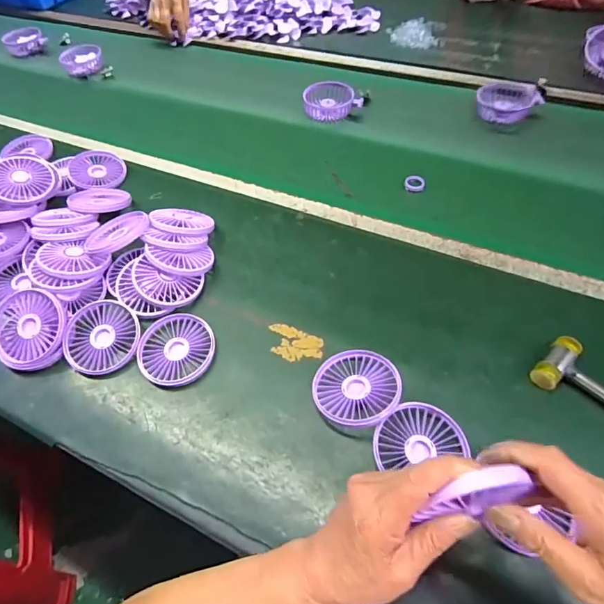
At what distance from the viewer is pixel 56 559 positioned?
987 mm

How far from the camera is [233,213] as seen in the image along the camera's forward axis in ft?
2.009

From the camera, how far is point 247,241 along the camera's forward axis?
584 millimetres

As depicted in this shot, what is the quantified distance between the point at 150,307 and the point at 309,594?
0.343m

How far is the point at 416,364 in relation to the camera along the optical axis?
0.495 metres

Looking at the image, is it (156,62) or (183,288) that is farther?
(156,62)

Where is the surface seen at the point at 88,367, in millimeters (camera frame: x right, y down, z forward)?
(-249, 73, 482)

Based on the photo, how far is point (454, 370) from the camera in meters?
0.482

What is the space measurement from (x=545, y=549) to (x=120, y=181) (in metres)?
0.675

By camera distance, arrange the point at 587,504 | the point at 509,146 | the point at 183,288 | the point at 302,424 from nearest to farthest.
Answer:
1. the point at 587,504
2. the point at 302,424
3. the point at 183,288
4. the point at 509,146

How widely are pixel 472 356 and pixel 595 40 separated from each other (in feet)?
2.160

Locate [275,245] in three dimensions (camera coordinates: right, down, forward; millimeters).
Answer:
(-38, -79, 581)

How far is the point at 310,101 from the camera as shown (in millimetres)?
737

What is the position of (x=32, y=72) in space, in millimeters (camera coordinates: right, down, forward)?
(-606, -516, 888)

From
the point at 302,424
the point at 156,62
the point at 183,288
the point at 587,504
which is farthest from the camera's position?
the point at 156,62

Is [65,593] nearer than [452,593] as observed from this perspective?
No

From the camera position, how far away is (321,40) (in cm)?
90.1

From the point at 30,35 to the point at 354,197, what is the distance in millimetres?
928

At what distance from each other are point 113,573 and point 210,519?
825 mm

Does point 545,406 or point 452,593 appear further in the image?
point 545,406

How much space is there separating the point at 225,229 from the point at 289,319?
17.3cm

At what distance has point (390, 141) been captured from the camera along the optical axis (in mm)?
703

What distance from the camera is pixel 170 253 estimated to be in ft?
1.719
